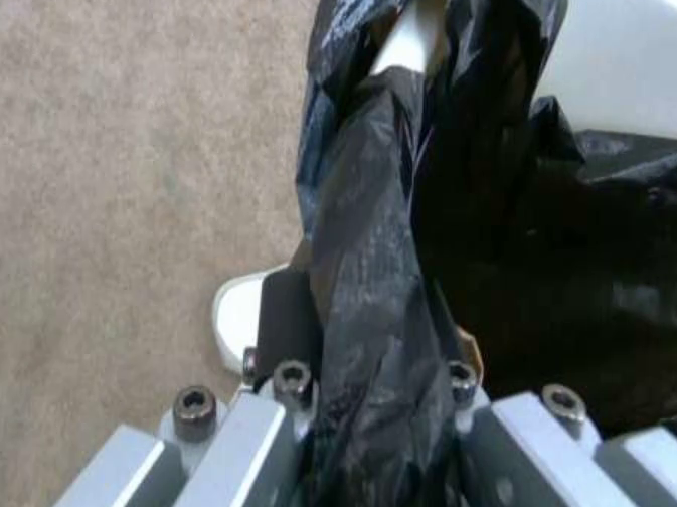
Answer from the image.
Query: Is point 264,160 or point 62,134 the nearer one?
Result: point 62,134
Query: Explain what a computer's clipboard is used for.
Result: It temporarily holds copied or cut content so that it can be pasted elsewhere.
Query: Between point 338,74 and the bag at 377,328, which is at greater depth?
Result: point 338,74
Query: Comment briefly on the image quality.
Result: Slightly soft and low-resolution
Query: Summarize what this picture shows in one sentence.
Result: Gripper parts with visible bolts are at the bottom of the view, with crumpled black plastic between them above a beige, carpet-like surface.
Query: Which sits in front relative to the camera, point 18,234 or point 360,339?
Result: point 360,339
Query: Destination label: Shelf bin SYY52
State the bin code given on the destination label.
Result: The bin code is SYY52.
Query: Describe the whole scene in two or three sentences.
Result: Shiny, wrinkled black plastic runs up from between metal gripper parts and spreads across the right side. A speckled beige surface fills the left side, and white objects show at the top right and near the lower left of the plastic. Silver-grey gripper parts with round socket-head bolts line the bottom edge.
